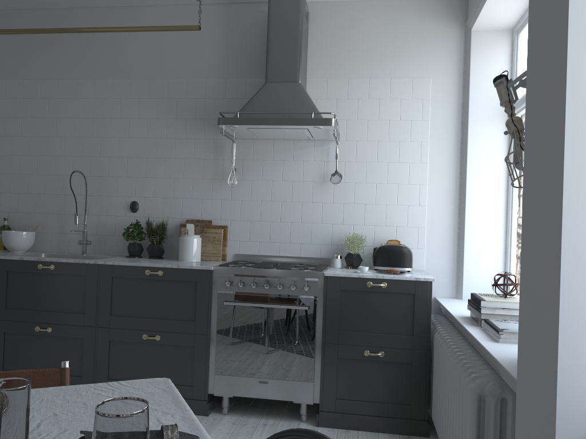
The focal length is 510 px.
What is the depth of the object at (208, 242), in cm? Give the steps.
Opposite edges: (179, 235), (223, 235)
Physical size ≈ 35.7 cm
Size in the image = 223 - 179 = 44 px
Distance from the camera = focal length × physical size / size in the image = 510 × 35.7 / 44 = 413.8 cm
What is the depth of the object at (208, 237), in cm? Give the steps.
Opposite edges: (208, 220), (208, 260)
Physical size ≈ 33.6 cm
Size in the image = 260 - 220 = 40 px
Distance from the camera = focal length × physical size / size in the image = 510 × 33.6 / 40 = 428.4 cm
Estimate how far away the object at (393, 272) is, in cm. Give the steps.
Opposite edges: (376, 271), (407, 271)
Physical size ≈ 21.9 cm
Size in the image = 407 - 376 = 31 px
Distance from the camera = focal length × physical size / size in the image = 510 × 21.9 / 31 = 360.3 cm
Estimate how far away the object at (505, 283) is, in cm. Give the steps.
Opposite edges: (491, 284), (519, 284)
Physical size ≈ 15.6 cm
Size in the image = 519 - 491 = 28 px
Distance from the camera = focal length × physical size / size in the image = 510 × 15.6 / 28 = 284.1 cm
